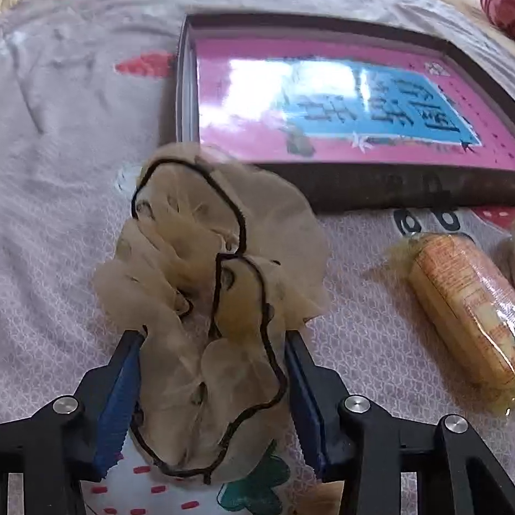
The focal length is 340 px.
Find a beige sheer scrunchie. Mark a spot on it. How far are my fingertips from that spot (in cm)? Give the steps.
Where the fingertips would meet: pixel (214, 340), depth ≈ 13.1 cm
Beige sheer scrunchie: pixel (224, 234), depth ≈ 11.4 cm
Ahead = object depth - fingertip depth = 11.4 - 13.1 = -1.7 cm
Right of the fingertips ≈ 0.4 cm
Down from the fingertips ≈ -4.0 cm
Distance = √(ahead² + right² + down²) = √((-1.7)² + 0.4² + (-4.0)²) = 4.4 cm
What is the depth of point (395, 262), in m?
0.151
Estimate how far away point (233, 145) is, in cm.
19.7
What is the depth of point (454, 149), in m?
0.198
